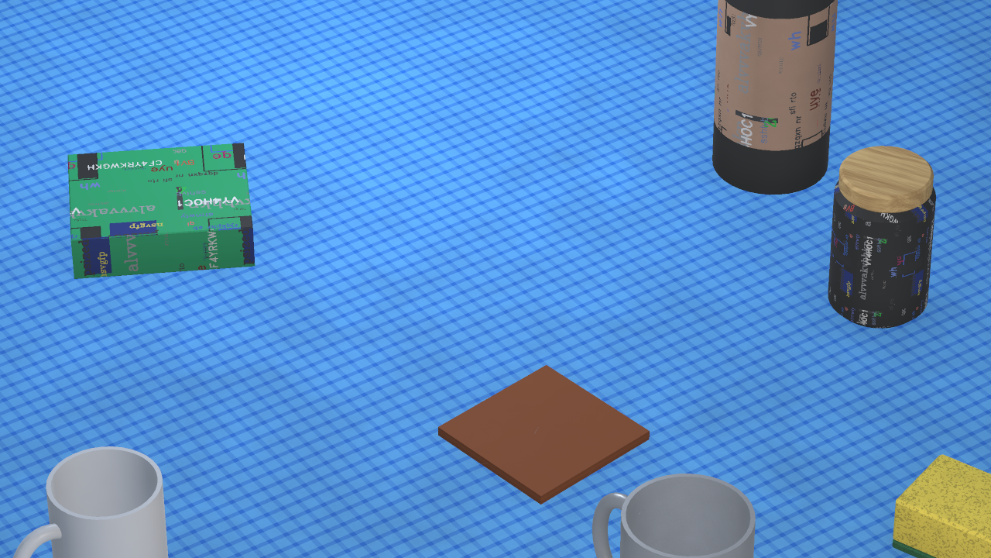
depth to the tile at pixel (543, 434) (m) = 2.52
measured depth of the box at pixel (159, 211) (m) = 2.69
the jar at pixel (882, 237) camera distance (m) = 2.57
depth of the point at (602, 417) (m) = 2.53
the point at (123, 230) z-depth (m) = 2.67
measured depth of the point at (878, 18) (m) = 2.96
